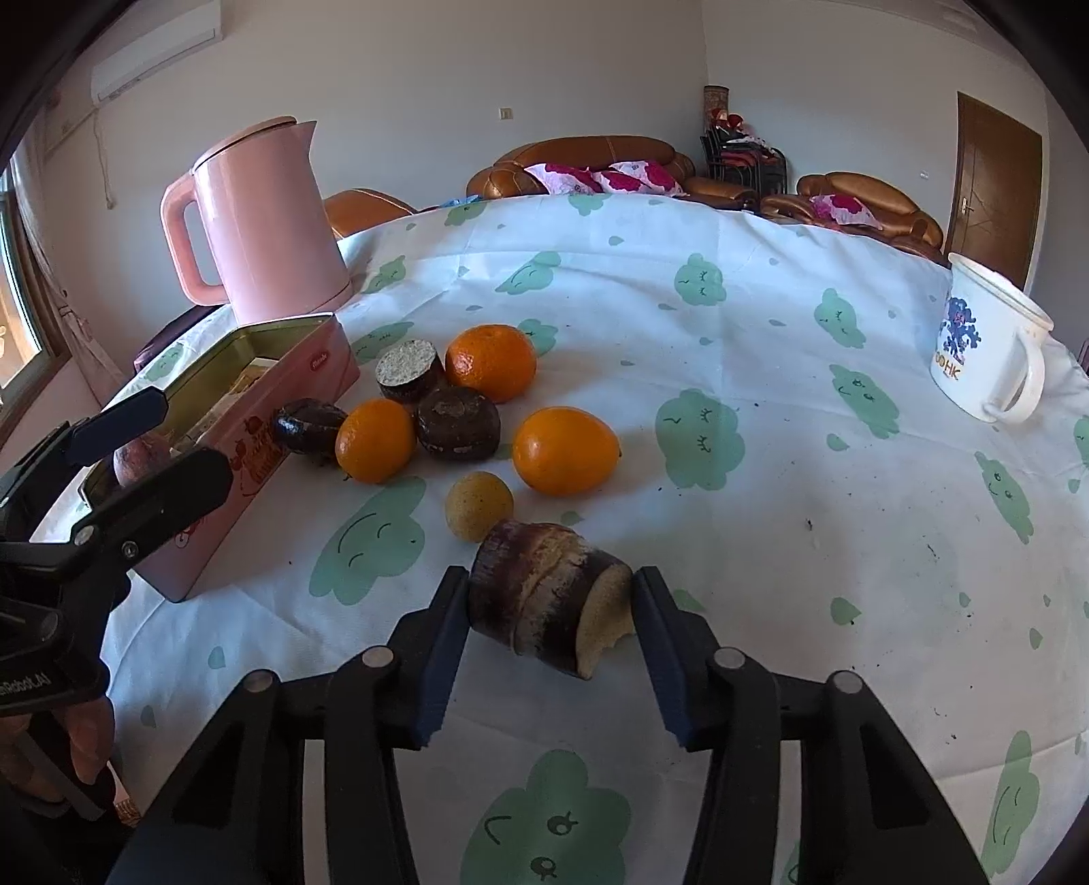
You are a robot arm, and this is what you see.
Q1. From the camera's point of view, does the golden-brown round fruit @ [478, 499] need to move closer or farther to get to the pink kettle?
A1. farther

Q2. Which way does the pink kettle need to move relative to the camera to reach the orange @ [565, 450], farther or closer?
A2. closer

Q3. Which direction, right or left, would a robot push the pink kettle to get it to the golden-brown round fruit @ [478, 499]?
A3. right

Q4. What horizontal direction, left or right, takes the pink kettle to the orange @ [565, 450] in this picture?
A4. right

